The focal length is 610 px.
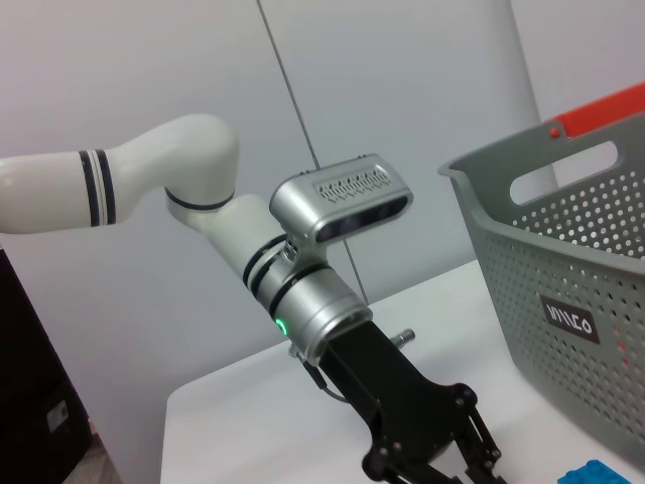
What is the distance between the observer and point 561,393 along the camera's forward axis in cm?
43.0

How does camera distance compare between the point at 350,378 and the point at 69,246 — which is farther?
the point at 69,246

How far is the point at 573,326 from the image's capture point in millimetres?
374

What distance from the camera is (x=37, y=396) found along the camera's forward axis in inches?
33.44

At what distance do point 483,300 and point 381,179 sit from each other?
30.1 cm

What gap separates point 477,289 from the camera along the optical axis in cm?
71.7

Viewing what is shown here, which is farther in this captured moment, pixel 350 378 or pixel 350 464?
pixel 350 464

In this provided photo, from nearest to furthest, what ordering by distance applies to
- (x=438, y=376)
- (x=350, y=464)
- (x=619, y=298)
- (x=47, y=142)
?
(x=619, y=298), (x=350, y=464), (x=438, y=376), (x=47, y=142)

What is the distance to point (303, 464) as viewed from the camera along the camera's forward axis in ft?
1.66

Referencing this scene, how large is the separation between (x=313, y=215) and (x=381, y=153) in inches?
15.44

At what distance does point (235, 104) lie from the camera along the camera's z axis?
28.60 inches

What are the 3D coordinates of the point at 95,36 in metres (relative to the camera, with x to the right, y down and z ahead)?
(-0.257, -0.228, 0.679)

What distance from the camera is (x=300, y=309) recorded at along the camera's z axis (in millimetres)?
436

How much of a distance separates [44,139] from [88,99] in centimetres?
6.6

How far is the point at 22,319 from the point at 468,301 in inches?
23.45

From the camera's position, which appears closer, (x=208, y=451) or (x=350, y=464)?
(x=350, y=464)

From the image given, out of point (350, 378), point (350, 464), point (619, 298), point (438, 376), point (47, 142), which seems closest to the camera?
point (619, 298)

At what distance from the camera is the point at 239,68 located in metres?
0.72

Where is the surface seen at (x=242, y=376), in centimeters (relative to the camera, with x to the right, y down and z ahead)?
(-10.2, 15.7, 72.2)

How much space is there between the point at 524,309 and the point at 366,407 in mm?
136

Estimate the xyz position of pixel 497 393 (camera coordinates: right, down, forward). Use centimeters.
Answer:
(13.8, 12.2, 50.1)

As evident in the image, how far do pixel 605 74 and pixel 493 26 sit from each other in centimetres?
15.0

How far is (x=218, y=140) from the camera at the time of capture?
46.6cm
